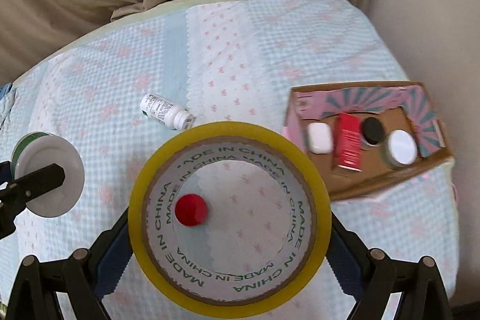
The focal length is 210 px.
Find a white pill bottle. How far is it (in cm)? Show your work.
Pixel: (172, 114)
Edge pixels: (162, 123), (172, 102)
Apparent span = sqrt((172 - 162)^2 + (123 - 102)^2) = 23 px
Actual span: about 4.3 cm
Depth = focal length * actual span / apparent span = 210 * 4.3 / 23 = 39.3 cm
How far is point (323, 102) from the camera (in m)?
0.321
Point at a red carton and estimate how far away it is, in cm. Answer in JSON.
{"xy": [348, 128], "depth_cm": 31.9}
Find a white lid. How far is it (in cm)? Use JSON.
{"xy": [402, 145], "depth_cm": 28.9}
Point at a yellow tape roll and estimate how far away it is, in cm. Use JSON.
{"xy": [205, 291], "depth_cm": 8.1}
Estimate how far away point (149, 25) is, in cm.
53.3
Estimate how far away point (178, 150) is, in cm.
9.8
